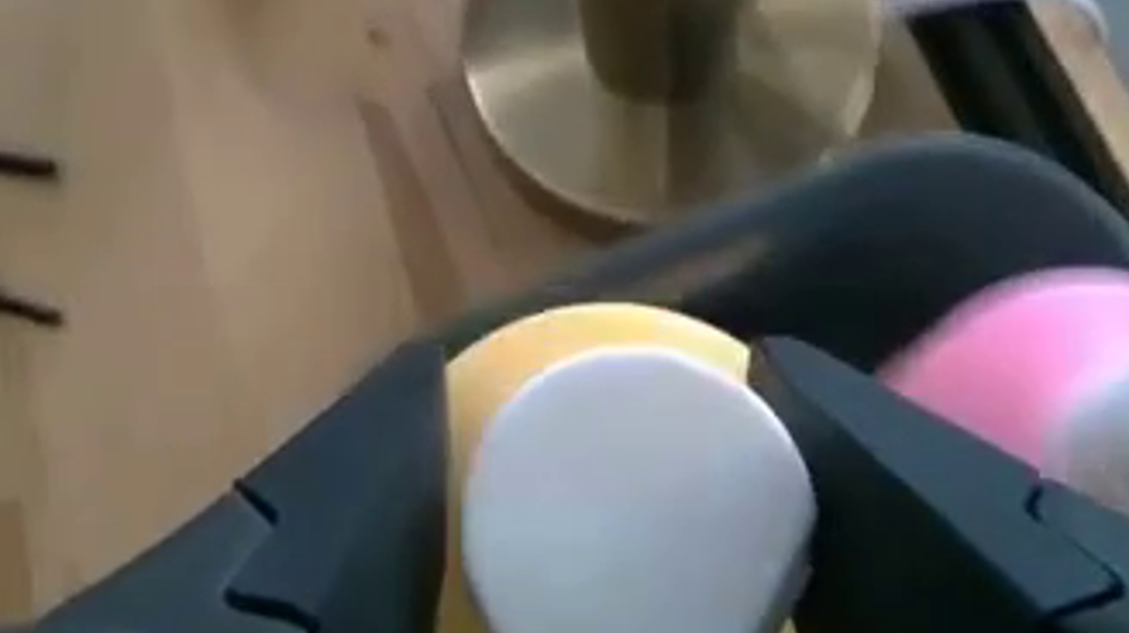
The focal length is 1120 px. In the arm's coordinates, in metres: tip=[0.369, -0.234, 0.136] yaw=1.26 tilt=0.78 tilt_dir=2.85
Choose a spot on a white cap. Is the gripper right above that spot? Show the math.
White cap: pixel (638, 514)
Spot straight below the gripper: (619, 376)
Error right in the picture ~ -0.001 m
Error up in the picture ~ -0.016 m
Picture right, in the arm's axes = (cos(yaw), sin(yaw)) = (cos(1.26), sin(1.26)) = (0.306, 0.952)
Picture up, in the arm's axes = (-sin(yaw), cos(yaw)) = (-0.952, 0.306)
Move = error right * picture right + error up * picture up = -0.001 * (0.306, 0.952) + (-0.016) * (-0.952, 0.306) = (0.015, -0.006) m
Goal = tip + move = (0.369, -0.234) + (0.015, -0.006) = (0.384, -0.240) m
Length of the move = sqrt(0.015**2 + (-0.006)**2) = 0.016 m
Lined up (within 0.02 m)? 0.016 < 0.02, so yes
